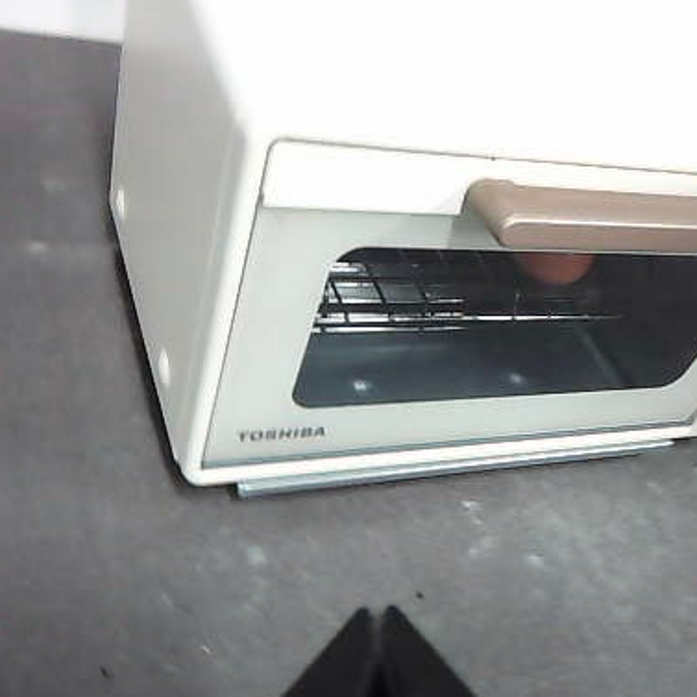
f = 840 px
> Figure out the three-component gripper-frame offset to the toaster oven @ (442, 228). (in m) Format: JSON Count right and up and forward as positive.
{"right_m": 0.02, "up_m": 0.03, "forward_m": 0.21}
> gap between jaw tips and the handle @ (524, 215)? (in m) Format: JSON
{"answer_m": 0.20}
